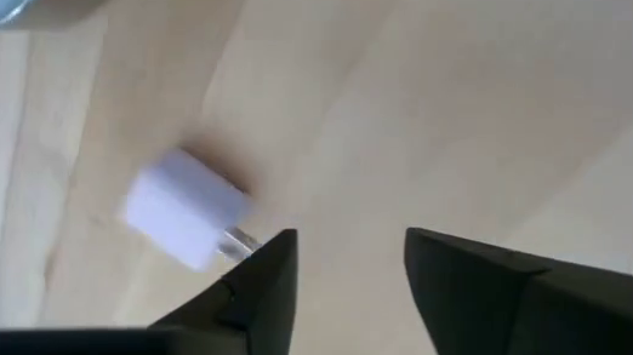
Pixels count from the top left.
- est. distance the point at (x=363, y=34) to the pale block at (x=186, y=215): 0.11m
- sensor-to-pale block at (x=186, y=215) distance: 0.18m
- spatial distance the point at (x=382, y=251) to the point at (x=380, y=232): 0.01m
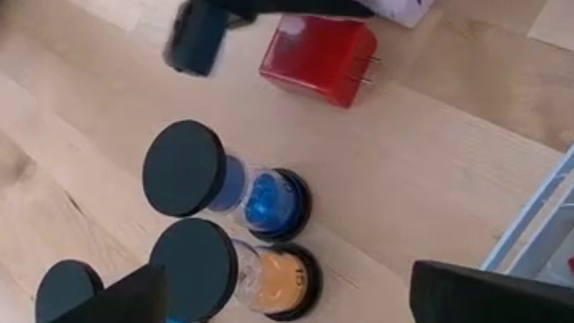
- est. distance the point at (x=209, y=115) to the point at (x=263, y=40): 0.06m
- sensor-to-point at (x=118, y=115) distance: 0.41m
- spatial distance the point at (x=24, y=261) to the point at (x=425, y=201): 0.34m
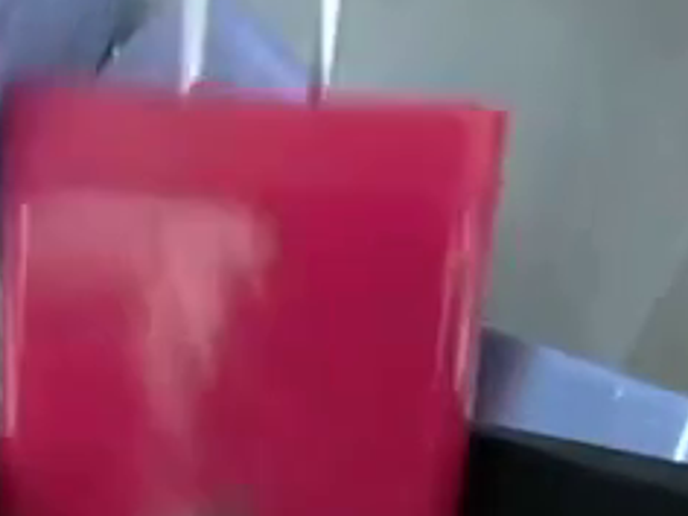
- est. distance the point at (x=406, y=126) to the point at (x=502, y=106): 0.08m
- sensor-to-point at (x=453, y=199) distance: 0.09m
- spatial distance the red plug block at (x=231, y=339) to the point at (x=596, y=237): 0.09m
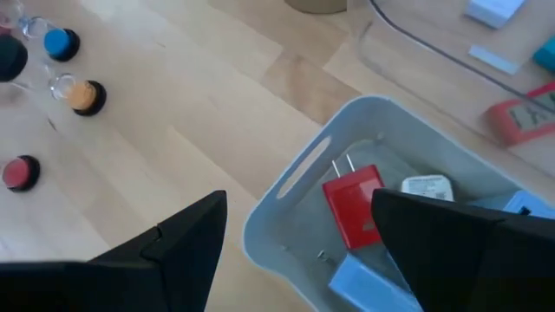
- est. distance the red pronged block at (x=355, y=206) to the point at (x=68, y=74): 0.39m
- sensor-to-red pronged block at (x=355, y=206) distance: 0.22m
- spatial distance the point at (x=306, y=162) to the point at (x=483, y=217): 0.18m
